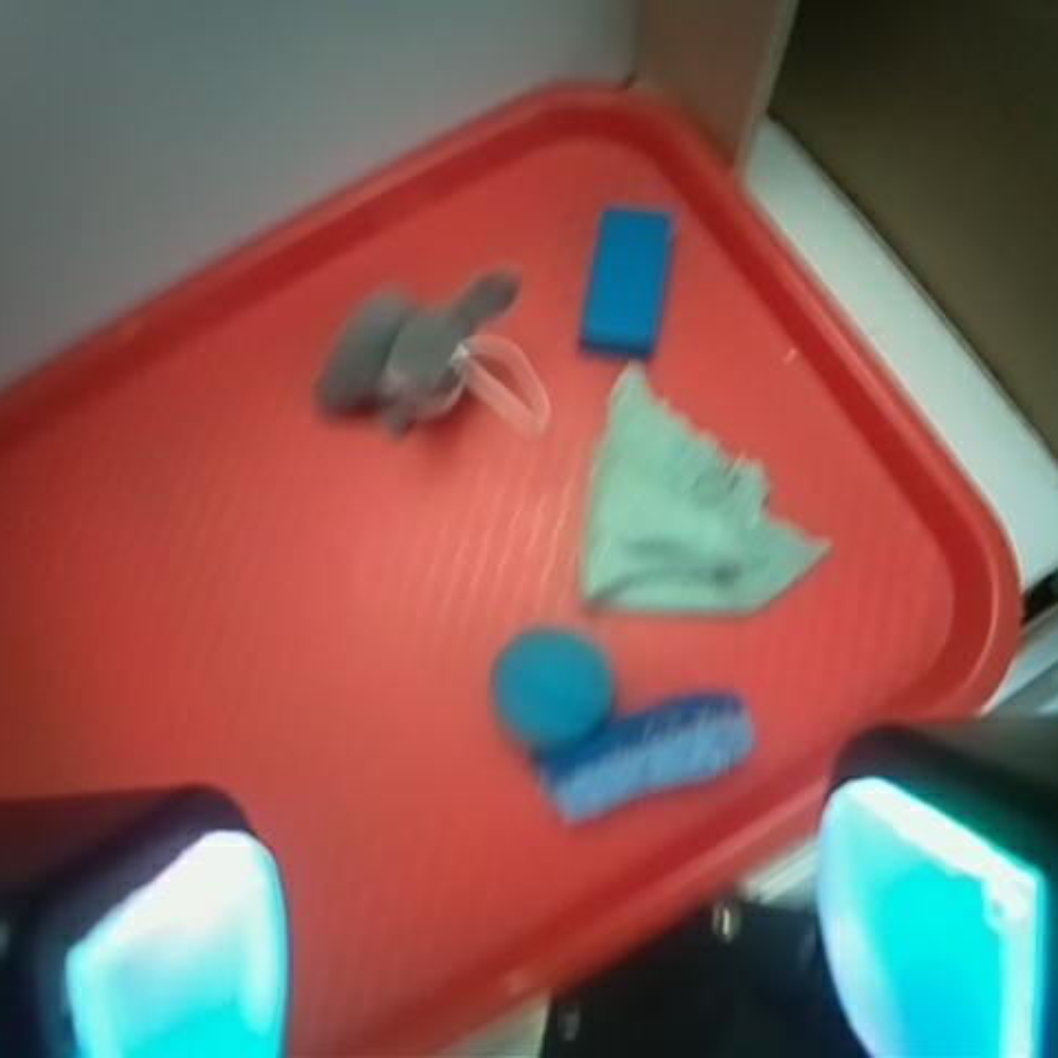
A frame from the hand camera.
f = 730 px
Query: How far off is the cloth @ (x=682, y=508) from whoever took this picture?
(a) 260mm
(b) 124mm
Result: a
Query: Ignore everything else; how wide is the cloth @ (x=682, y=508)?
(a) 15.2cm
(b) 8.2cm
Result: b
